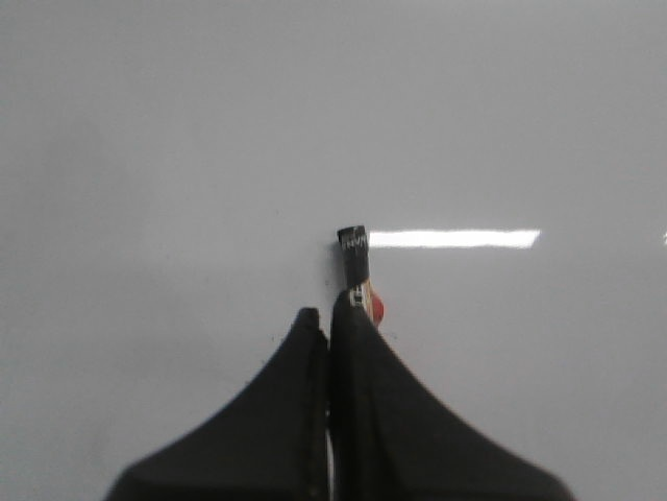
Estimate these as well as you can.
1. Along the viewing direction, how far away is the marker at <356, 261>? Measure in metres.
0.374 m
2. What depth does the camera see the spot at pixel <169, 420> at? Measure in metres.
0.398 m
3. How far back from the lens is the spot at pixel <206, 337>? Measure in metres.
0.401 m
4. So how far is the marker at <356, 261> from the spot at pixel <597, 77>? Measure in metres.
0.243 m
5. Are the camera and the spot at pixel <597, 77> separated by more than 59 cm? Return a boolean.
false
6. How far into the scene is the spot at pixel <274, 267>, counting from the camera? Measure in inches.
15.9 in
